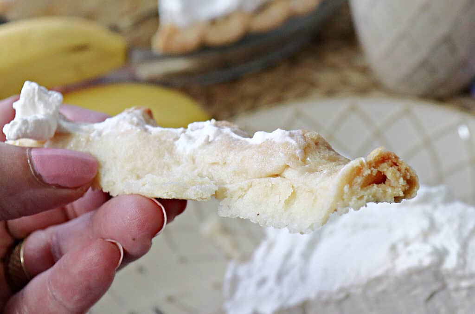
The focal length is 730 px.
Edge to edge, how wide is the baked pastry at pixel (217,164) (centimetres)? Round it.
roughly 2 centimetres

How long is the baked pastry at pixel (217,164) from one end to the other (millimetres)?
roughly 90 millimetres

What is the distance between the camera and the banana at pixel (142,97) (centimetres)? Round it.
roughly 30 centimetres

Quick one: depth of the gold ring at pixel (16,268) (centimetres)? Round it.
roughly 20 centimetres

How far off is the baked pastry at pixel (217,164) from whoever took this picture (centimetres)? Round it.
roughly 16 centimetres

